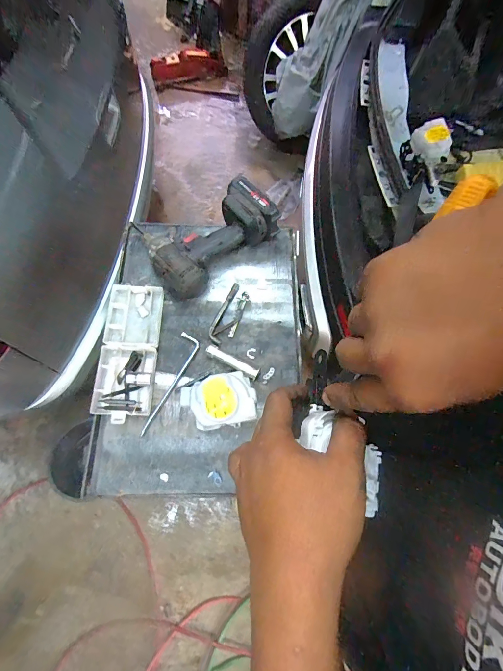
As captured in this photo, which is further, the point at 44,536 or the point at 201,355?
the point at 44,536

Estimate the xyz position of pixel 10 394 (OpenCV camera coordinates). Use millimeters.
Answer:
(-675, 164, 906)

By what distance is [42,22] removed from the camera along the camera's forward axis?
0.810 metres

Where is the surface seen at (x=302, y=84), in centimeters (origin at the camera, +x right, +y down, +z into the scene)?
(21.8, -106.8, 137.4)

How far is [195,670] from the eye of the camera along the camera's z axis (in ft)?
3.449

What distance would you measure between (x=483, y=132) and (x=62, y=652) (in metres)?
2.342

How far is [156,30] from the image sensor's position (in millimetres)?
2078

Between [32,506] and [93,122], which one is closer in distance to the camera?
[93,122]

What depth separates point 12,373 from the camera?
0.919 meters

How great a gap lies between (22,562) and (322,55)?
2.338 m

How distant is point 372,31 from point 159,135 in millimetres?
1035

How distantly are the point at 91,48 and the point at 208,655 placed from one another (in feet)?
6.249

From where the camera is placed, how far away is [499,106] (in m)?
1.125

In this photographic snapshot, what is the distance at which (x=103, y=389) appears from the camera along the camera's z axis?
0.499 m

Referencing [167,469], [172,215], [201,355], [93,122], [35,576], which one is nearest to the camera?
[167,469]

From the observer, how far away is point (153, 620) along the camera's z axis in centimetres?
108.1

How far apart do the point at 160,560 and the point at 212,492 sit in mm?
943

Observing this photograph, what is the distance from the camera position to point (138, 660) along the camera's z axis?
40.90 inches

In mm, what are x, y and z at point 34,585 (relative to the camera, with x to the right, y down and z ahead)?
(-758, 873, 1130)

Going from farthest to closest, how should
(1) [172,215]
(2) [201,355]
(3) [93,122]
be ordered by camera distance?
(1) [172,215] → (3) [93,122] → (2) [201,355]

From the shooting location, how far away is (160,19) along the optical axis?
82.36 inches

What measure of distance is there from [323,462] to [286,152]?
73.30 inches

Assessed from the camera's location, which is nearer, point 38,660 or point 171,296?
point 171,296
